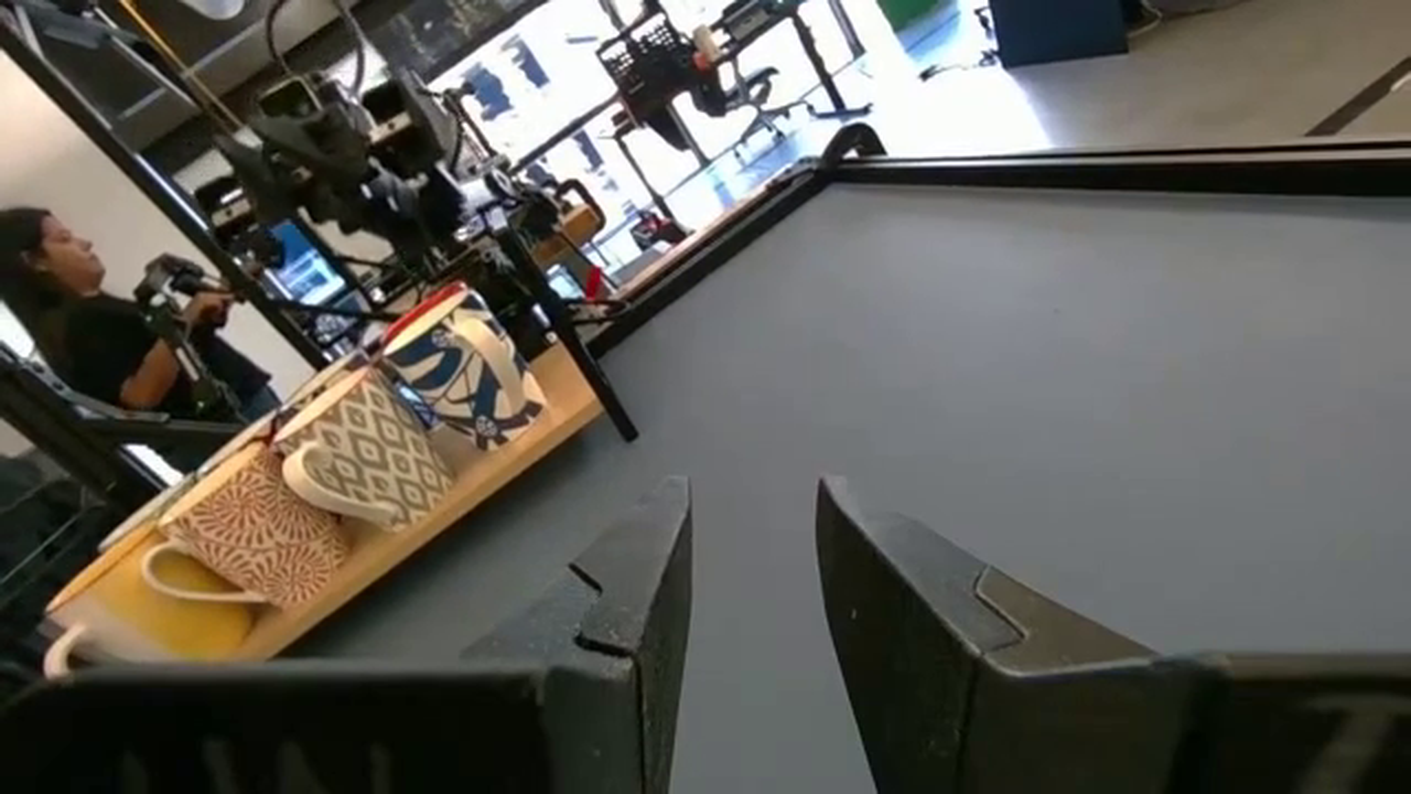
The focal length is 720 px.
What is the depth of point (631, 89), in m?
2.829
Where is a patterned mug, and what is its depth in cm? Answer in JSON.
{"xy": [364, 466], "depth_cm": 49.0}
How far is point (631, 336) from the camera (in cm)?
62.0
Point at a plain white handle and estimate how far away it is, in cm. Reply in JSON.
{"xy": [497, 351], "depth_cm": 50.7}
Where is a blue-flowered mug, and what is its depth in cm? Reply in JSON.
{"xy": [448, 349], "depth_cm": 49.2}
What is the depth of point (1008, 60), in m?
2.786
